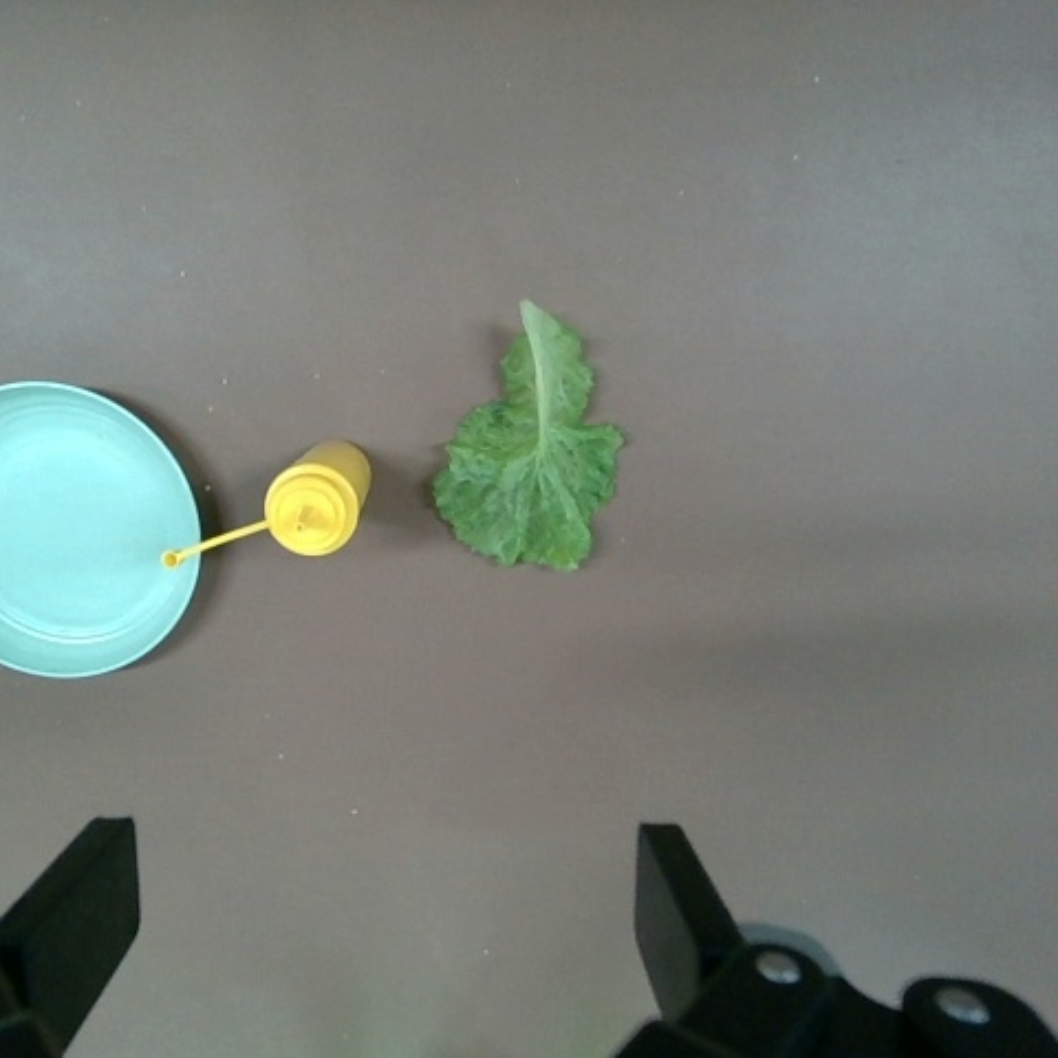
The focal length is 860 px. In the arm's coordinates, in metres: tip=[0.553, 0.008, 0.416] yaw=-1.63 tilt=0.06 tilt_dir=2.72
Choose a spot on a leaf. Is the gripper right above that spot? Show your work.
Leaf: pixel (525, 479)
Going straight down, the gripper lands at: (442, 514)
Error right in the picture ≈ 0.054 m
Error up in the picture ≈ 0.024 m
Picture right, in the arm's axes = (cos(yaw), sin(yaw)) = (cos(-1.63), sin(-1.63)) = (-0.059, -0.998)
Picture up, in the arm's axes = (-sin(yaw), cos(yaw)) = (0.998, -0.059)
Move = error right × picture right + error up × picture up = 0.054 × (-0.059, -0.998) + 0.024 × (0.998, -0.059) = (0.021, -0.055) m
Goal = tip + move = (0.553, 0.008) + (0.021, -0.055) = (0.574, -0.047) m
Distance to move = √(0.021² + (-0.055)²) = 0.059 m
Lined up (within 0.02 m)? 0.059 ≥ 0.02, so no
